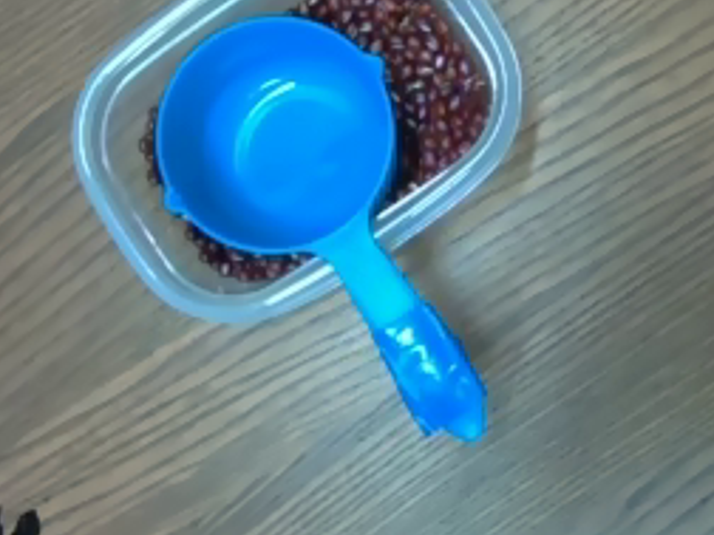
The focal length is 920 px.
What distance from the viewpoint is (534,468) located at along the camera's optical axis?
1.315ft

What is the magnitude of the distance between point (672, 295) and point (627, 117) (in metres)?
0.080

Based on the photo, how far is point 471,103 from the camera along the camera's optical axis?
35.1 cm

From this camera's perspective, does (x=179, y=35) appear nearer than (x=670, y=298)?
Yes

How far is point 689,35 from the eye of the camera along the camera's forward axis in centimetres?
38.4

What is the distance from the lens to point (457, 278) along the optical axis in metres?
0.404

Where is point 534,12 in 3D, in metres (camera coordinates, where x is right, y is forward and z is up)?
(0.079, 0.396, 0.113)

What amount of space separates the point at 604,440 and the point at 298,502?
13.9cm

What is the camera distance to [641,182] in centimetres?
38.9

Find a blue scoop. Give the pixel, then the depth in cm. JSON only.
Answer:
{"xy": [276, 140], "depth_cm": 37.8}

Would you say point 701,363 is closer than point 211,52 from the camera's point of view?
No

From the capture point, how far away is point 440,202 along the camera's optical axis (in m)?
0.338

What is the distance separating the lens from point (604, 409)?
1.295ft

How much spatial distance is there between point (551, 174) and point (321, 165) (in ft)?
0.335

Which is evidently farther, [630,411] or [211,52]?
[630,411]

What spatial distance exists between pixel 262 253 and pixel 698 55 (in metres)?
0.206

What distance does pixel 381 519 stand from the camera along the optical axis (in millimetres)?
413

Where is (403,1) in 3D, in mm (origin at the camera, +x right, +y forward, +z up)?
(19, 360, 105)
